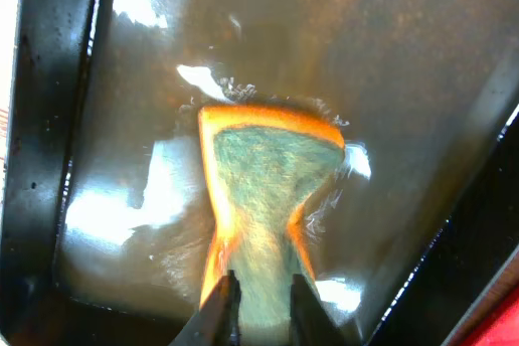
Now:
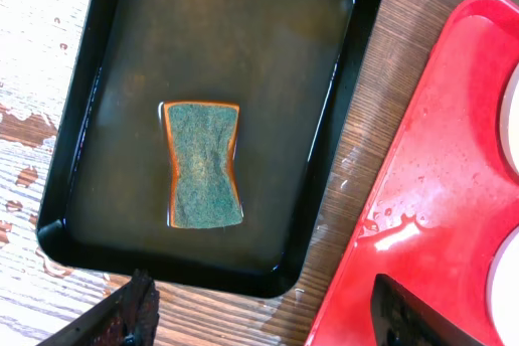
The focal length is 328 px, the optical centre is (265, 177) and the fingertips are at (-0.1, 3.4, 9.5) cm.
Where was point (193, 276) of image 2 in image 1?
out of view
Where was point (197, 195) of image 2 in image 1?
[253, 283]
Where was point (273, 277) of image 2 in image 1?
out of view
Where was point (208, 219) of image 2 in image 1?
[268, 315]
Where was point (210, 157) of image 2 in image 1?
[281, 231]
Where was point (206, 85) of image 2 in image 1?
[291, 80]
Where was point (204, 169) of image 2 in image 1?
[270, 249]
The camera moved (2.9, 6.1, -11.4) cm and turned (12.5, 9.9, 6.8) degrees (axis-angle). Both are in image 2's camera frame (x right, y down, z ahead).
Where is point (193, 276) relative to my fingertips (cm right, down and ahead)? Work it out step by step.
Same point in image 1: out of view, so can't triangulate
Depth by eye ~ 25.7 cm
Right of the camera = (x - centre x) * depth / focal length = (193 - 265) * 25.7 / 328 = -5.6 cm
Down from the camera = (y - centre y) * depth / focal length = (276 - 177) * 25.7 / 328 = 7.8 cm
From the fingertips = (right, down, depth) - fingertips = (-5.6, 7.8, 25.7) - (-0.1, 3.4, 9.5) = (-5.5, 4.4, 16.2) cm
Between the fingers? no
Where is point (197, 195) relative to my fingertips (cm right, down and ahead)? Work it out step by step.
Same point in image 1: (253, 283)
Lens distortion: small
Corrected for the turn = (253, 283) rotated by (-12.5, -9.9, -6.8) degrees = (210, 377)
Shift in y = 377 - 195 = 182 px
Pixels from centre = 377 - 177 = 200 px
Depth = (focal length * move down - pixels from centre * move ahead) / shift = (328 * 6.1 - 200 * (-11.4)) / 182 = (2000.8 - (-2280)) / 182 = 4280.8 / 182 = 23.5 cm
Right of the camera = (x - centre x) * depth / focal length = (197 - 265) * 23.5 / 328 = -4.9 cm
Down from the camera = (y - centre y) * depth / focal length = (195 - 177) * 23.5 / 328 = 1.3 cm
From the fingertips = (right, down, depth) - fingertips = (-4.9, 1.3, 23.5) - (-0.1, 3.4, 9.5) = (-4.8, -2.1, 14.0) cm
Between the fingers? no
